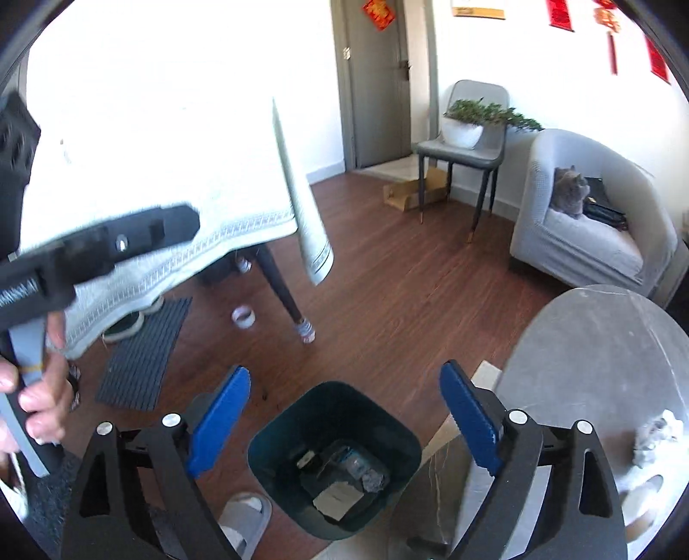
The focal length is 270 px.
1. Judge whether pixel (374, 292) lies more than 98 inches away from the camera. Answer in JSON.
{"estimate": false}
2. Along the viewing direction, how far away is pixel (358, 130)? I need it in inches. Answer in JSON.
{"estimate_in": 79.0}
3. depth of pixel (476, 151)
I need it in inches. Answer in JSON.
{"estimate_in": 40.8}
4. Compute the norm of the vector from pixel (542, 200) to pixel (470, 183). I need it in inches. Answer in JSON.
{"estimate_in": 33.2}
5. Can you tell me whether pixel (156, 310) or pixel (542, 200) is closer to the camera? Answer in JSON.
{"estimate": "pixel (542, 200)"}
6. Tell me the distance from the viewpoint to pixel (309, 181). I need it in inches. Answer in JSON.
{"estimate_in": 78.6}
